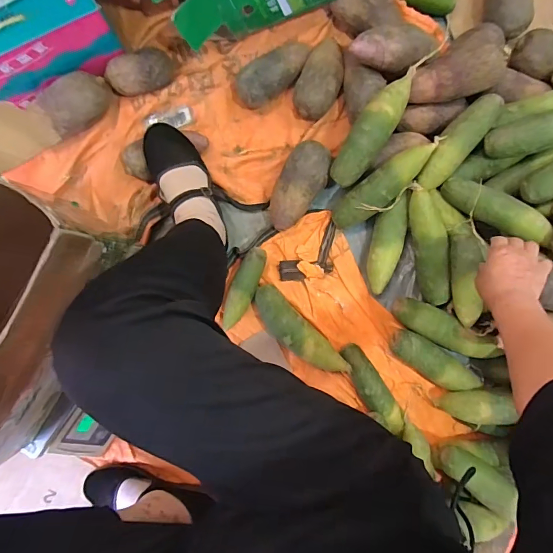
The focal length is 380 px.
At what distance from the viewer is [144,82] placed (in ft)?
2.22

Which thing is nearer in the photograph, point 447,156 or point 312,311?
point 447,156

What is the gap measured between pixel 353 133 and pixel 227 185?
23.9 centimetres

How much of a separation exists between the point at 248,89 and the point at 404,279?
443mm

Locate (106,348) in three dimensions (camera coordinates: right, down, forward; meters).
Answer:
(-0.121, 0.052, 0.285)

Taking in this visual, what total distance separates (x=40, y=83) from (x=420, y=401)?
88.4 cm

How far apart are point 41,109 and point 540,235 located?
2.797 feet

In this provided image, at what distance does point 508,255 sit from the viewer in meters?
0.49

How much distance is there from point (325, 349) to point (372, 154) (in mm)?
342

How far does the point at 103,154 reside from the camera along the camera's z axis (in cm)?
70.9

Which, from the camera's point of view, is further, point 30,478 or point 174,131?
point 30,478

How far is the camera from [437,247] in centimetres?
65.2

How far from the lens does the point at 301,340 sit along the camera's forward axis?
66.6 centimetres

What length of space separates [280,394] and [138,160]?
495mm

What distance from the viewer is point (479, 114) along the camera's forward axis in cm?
61.5

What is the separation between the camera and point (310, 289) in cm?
71.3

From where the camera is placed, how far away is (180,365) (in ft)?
1.01

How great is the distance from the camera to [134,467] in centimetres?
71.5

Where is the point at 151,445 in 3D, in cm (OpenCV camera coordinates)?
(-9.9, 13.7, 31.5)

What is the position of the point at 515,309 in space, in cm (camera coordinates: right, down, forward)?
(26.5, 3.7, 40.6)

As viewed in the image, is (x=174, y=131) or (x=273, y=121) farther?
(x=273, y=121)
